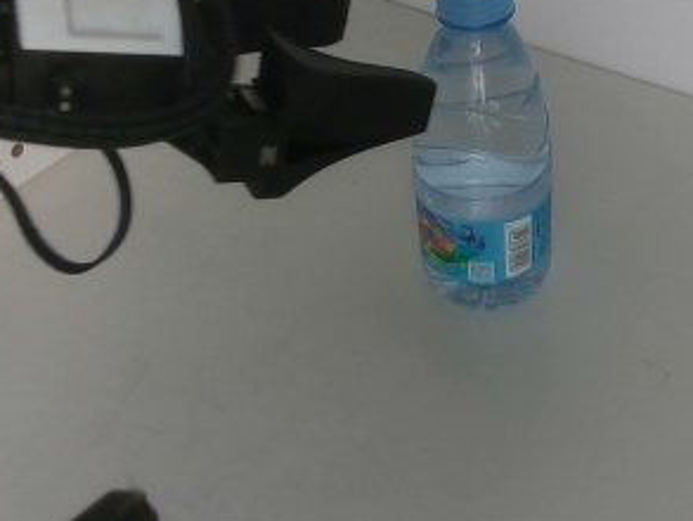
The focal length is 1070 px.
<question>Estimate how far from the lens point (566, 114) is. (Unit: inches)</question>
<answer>25.5in</answer>
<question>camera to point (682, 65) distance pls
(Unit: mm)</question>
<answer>631mm</answer>
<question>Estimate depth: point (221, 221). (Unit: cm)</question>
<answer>60.3cm</answer>
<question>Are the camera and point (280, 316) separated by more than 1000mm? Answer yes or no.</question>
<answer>no</answer>
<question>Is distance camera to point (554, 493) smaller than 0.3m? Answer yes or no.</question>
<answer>no</answer>
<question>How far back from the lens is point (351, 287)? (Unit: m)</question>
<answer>0.550m</answer>
